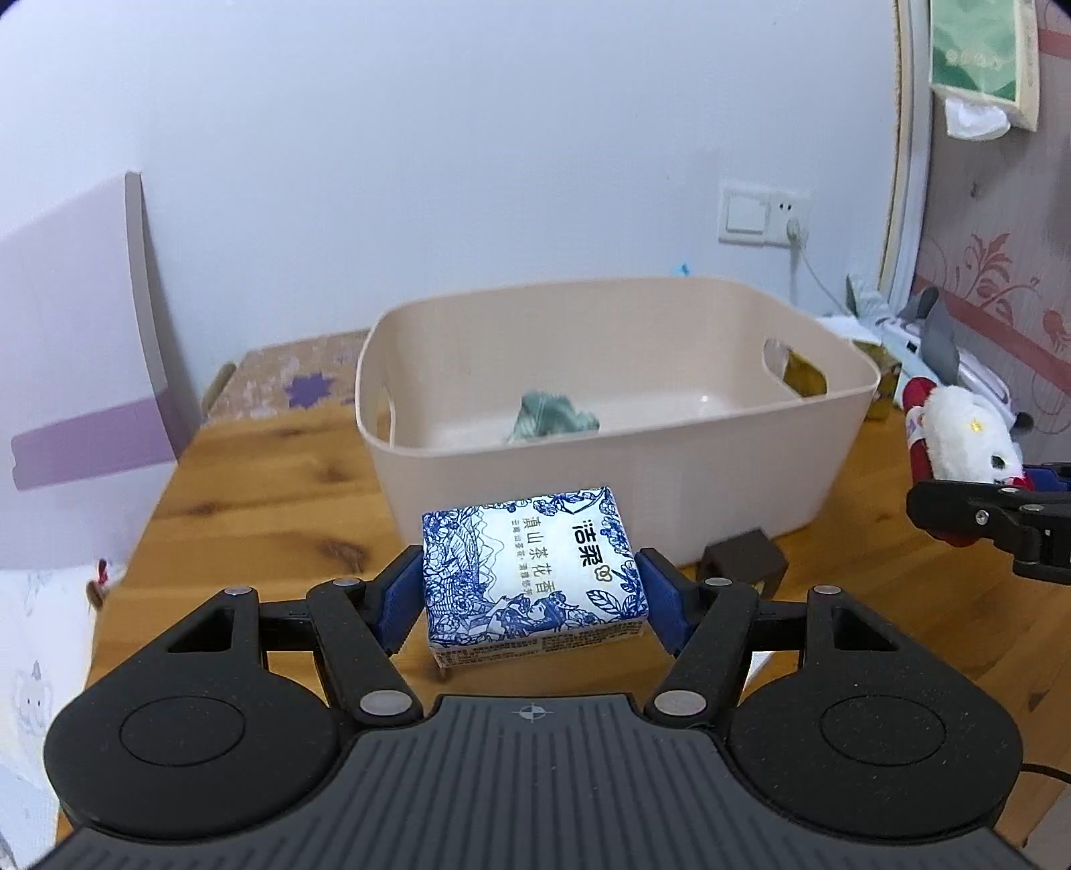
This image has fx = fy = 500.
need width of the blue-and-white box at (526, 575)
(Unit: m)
About 0.059m
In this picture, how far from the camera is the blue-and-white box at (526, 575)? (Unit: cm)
About 13.5cm
